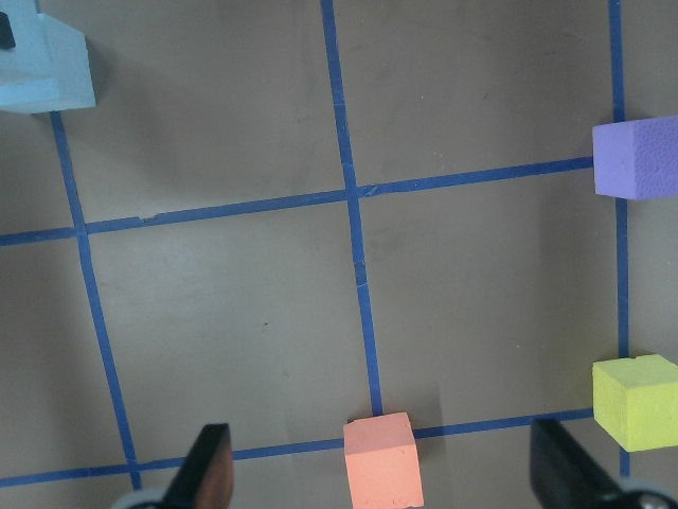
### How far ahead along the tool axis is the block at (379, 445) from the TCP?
About 0.249 m

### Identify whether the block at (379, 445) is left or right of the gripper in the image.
Right

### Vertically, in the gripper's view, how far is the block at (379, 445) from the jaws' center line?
Down: 0.135 m

